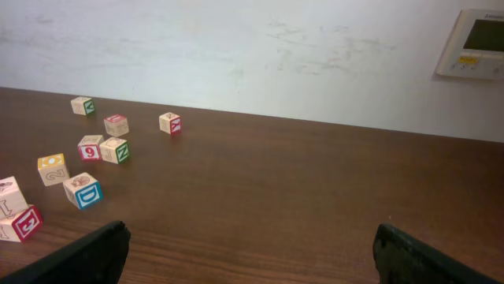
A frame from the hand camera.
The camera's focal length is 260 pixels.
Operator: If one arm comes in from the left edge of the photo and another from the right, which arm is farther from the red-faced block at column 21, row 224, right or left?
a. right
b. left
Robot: a.
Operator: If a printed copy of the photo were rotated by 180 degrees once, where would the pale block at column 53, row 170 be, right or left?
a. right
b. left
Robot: a.
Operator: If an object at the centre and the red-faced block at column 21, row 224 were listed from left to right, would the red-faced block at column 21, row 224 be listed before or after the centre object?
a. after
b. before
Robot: b.
